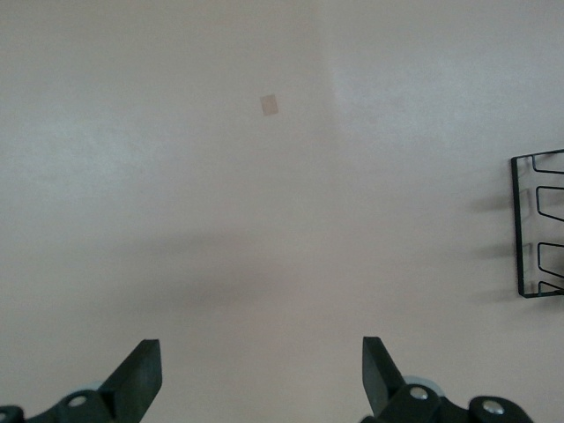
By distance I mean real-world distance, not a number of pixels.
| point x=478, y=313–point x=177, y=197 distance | 0.53 metres |
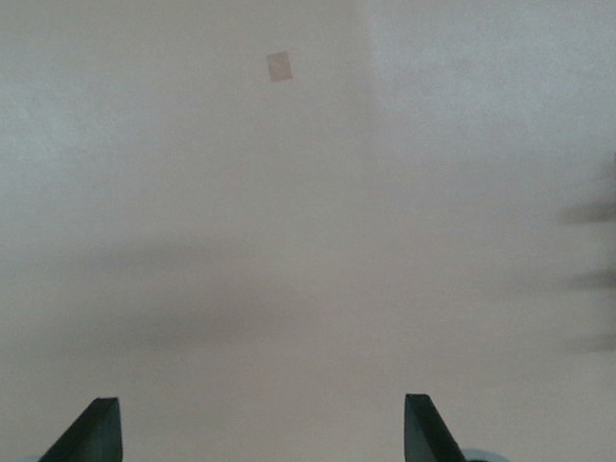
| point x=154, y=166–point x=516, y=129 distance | 0.40 metres |
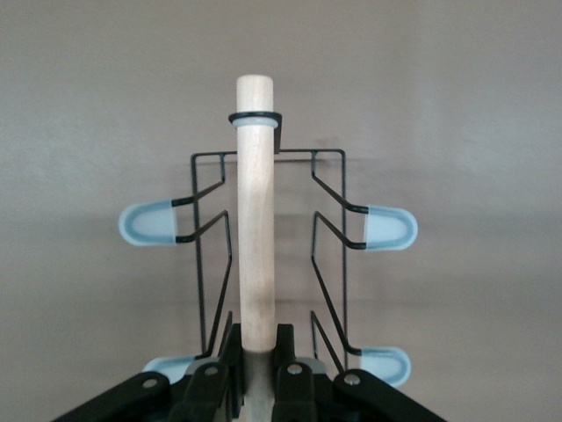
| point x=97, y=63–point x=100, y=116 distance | 0.05 metres |
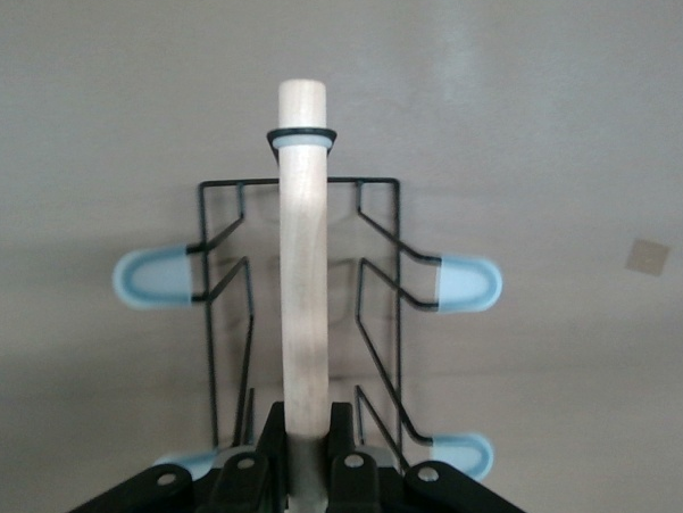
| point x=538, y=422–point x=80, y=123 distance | 0.39 metres |
